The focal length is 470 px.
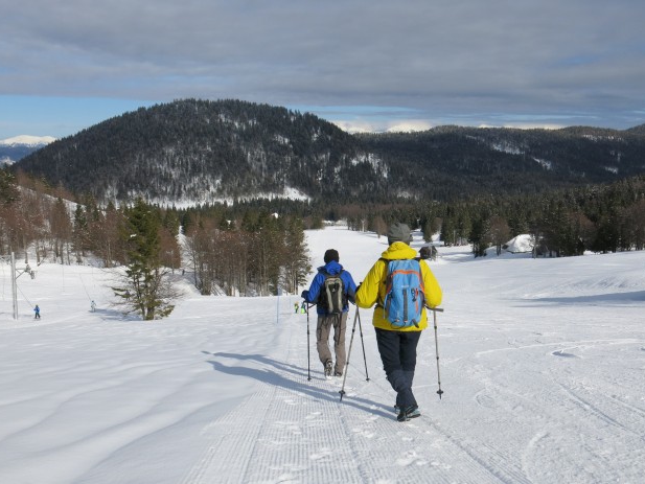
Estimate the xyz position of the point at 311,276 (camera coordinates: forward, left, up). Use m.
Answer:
(75.13, 1.84, -5.54)

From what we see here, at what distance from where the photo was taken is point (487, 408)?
5.66m

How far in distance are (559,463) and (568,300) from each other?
88.9 ft

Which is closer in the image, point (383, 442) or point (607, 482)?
point (607, 482)

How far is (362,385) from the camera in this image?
7.17m

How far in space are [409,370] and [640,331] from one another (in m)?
9.69

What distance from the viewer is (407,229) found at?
209 inches

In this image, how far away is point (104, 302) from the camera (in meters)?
45.2

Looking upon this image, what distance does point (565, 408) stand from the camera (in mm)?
5475

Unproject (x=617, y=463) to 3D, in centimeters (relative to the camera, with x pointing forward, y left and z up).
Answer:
(388, -244, -184)

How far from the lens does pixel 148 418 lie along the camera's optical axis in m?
5.64

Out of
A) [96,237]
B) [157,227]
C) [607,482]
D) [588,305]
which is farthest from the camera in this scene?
[96,237]

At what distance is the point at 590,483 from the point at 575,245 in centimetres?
8092

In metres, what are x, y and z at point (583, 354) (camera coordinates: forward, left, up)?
(8.71, -4.86, -2.10)

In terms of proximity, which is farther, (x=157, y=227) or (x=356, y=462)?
(x=157, y=227)

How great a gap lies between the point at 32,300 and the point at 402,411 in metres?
47.8

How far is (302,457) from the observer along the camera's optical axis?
4309 millimetres

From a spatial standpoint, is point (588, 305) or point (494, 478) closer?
point (494, 478)

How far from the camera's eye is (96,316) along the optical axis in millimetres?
33491

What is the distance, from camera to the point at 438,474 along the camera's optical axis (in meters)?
3.88

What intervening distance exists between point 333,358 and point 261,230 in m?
51.4

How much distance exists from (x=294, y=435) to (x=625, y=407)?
12.4ft

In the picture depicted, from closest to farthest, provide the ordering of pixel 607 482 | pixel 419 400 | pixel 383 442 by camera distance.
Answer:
pixel 607 482 → pixel 383 442 → pixel 419 400
